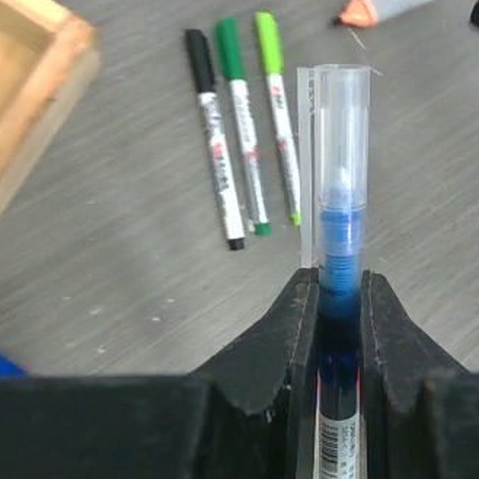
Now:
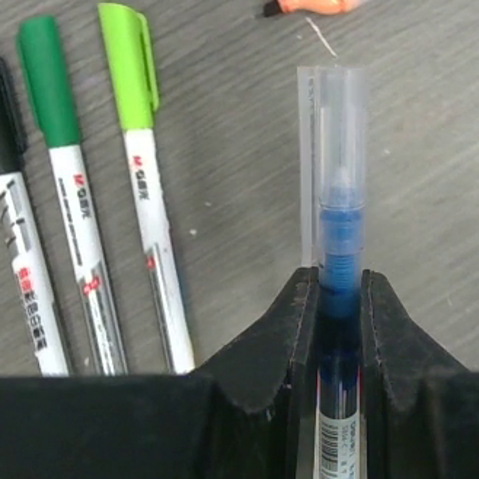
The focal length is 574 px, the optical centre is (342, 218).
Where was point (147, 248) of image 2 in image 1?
[280, 138]
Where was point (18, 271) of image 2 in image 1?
[214, 145]
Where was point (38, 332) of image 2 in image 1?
[224, 179]
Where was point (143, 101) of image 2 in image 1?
[278, 61]
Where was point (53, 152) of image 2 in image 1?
[233, 82]
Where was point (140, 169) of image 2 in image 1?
[278, 93]
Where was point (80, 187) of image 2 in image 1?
[248, 101]
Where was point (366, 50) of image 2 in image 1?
[379, 46]
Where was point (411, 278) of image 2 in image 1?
[412, 166]
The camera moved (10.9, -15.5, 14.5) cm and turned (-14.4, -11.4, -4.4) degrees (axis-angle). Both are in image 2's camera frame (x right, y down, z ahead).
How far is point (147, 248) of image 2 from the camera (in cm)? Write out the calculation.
In image 1: (280, 138)
Lens distortion: small
Without the rotation = (280, 138) rotated by (14.4, 11.4, 4.4) degrees = (407, -18)
Disparity in y = -18 - 248 = -266 px
Pixels from centre = -18 - 218 = -236 px
Depth = (focal length * move down - pixels from centre * move ahead) / disparity = (574 * (-15.5) - (-236) * 14.5) / (-266) = (-8897 - (-3422)) / (-266) = -5475 / (-266) = 20.6 cm
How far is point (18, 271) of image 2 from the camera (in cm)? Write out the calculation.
In image 1: (214, 145)
Lens distortion: small
Without the rotation = (214, 145) rotated by (14.4, 11.4, 4.4) degrees = (338, -12)
Disparity in x = 338 - 18 = 320 px
Pixels from centre = 338 - 342 = -4 px
Depth = (focal length * move right - pixels from centre * move ahead) / disparity = (574 * 10.9 - (-4) * 14.5) / 320 = (6256.6 - (-58)) / 320 = 6314.6 / 320 = 19.7 cm
